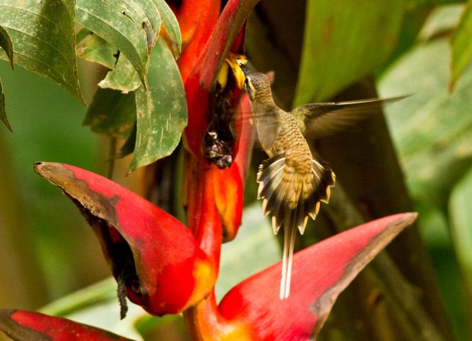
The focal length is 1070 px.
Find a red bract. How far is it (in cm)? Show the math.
Location: (306, 290)
Edges: (196, 339), (415, 217)
Apparent size = sqrt((415 - 196)**2 + (339 - 217)**2) = 251 px
True size ~ 13.5 cm
Distance from the camera = focal length * true size / apparent size = 1070 * 13.5 / 251 = 57.5 cm
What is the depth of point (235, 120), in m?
0.555
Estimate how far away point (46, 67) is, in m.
0.508
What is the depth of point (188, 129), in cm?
55.6
